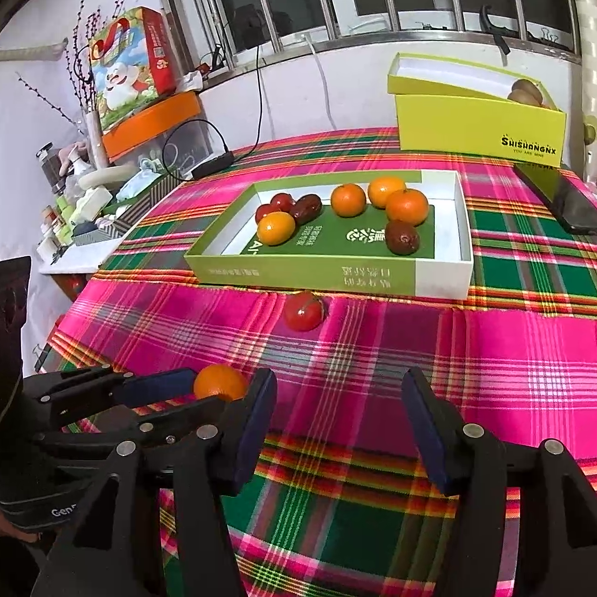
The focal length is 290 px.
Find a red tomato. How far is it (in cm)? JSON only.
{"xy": [305, 311], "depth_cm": 19.2}
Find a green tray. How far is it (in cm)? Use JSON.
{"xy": [320, 274], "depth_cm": 21.0}
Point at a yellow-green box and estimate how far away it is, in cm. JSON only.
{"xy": [475, 124], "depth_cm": 33.4}
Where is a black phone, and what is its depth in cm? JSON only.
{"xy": [564, 199], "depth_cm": 24.3}
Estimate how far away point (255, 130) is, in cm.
65.3
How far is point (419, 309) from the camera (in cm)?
19.6
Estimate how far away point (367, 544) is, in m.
0.105
